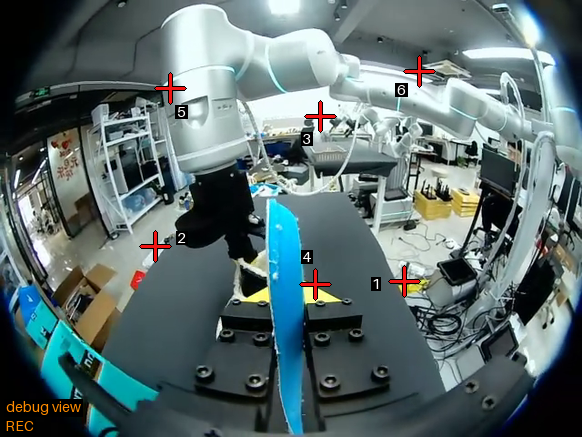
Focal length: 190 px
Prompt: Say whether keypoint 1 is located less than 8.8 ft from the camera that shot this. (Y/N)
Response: Y

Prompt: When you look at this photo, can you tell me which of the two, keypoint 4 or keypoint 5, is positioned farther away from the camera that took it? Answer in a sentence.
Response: It would be keypoint 4.

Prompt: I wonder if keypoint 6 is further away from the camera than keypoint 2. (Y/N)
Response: Y

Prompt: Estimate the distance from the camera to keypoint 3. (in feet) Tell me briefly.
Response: 14.2 ft, roughly.

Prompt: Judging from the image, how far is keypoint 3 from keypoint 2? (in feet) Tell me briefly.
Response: Around 14.5 ft, point to point.

